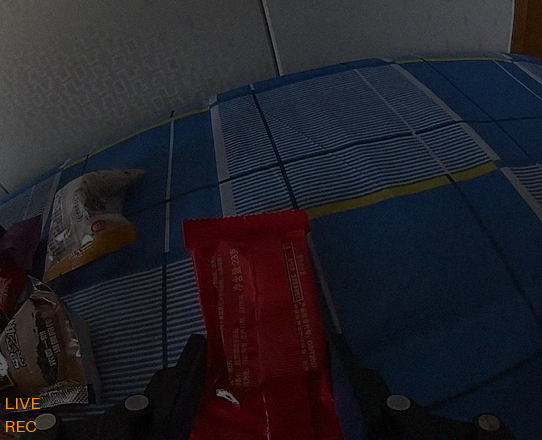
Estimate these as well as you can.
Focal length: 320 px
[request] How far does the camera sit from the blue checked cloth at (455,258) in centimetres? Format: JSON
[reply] {"answer_cm": 13.5}
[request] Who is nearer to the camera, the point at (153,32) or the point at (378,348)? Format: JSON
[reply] {"answer": "point at (378,348)"}
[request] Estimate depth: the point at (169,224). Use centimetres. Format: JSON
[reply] {"answer_cm": 19.0}
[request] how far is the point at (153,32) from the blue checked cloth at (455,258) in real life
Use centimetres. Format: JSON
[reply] {"answer_cm": 32.0}
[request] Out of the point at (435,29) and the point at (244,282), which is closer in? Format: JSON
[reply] {"answer": "point at (244,282)"}
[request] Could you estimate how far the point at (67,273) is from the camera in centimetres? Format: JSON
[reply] {"answer_cm": 18.5}
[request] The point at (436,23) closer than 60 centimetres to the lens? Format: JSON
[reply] {"answer": true}
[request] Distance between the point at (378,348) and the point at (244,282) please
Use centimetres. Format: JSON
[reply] {"answer_cm": 6.2}
